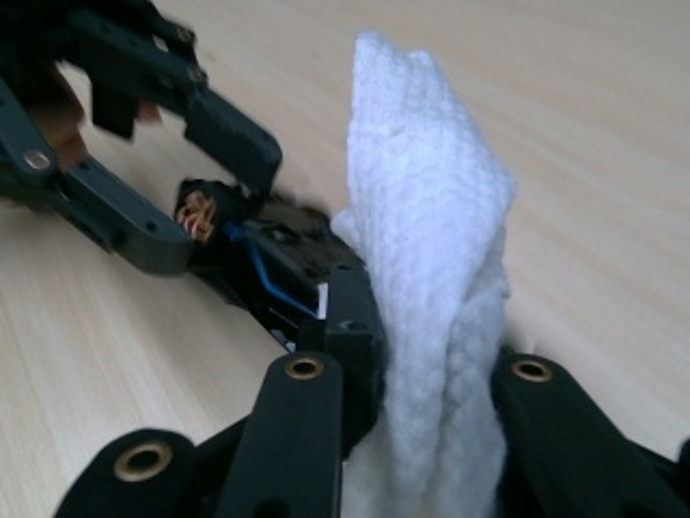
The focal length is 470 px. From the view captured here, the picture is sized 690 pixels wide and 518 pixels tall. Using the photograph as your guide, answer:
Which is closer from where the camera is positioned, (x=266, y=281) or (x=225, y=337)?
(x=266, y=281)

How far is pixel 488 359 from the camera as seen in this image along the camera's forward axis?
75 mm

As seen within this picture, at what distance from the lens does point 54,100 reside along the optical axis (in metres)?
0.181

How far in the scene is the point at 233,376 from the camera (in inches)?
6.88

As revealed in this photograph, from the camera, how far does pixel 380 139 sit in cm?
9.1

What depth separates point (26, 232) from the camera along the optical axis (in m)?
0.238

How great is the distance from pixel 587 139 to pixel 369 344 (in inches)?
8.32

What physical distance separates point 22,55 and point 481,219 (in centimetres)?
16.4

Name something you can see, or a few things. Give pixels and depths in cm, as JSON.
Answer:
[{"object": "folded white wipe", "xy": [425, 247], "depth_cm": 8.0}]

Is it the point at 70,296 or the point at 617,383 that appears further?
the point at 70,296

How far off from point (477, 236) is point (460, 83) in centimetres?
22.9

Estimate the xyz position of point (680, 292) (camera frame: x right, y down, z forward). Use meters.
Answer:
(0.126, 0.013, 0.175)

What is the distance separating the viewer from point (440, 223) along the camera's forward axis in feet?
0.264

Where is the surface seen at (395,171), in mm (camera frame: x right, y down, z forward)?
(9, -16, 87)

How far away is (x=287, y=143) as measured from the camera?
261 mm

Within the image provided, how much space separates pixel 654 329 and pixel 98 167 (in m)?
0.191

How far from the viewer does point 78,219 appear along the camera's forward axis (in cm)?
13.5

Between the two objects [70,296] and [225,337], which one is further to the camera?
[70,296]
